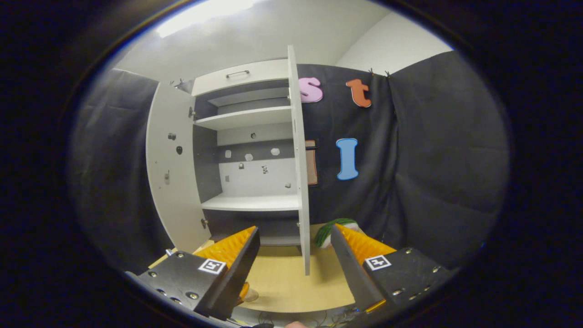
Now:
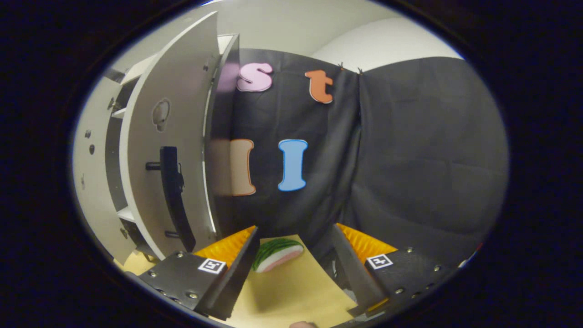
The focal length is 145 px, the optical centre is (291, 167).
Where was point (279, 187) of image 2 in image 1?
[338, 176]
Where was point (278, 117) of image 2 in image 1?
[333, 121]
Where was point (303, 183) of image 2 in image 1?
[356, 173]
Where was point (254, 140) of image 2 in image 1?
[317, 141]
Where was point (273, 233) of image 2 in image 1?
[335, 215]
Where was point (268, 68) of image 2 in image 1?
[317, 82]
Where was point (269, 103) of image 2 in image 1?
[324, 111]
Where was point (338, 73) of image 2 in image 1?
[371, 79]
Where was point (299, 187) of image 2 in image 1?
[354, 176]
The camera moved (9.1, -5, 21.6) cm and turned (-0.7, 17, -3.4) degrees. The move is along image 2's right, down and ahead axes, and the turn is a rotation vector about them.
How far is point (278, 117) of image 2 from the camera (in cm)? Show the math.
Match in image 1: (333, 121)
Lens distortion: too large to triangulate
Depth by eye ≈ 69.6 cm
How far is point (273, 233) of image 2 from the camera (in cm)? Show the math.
Match in image 1: (335, 215)
Lens distortion: too large to triangulate
Depth by eye ≈ 80.8 cm
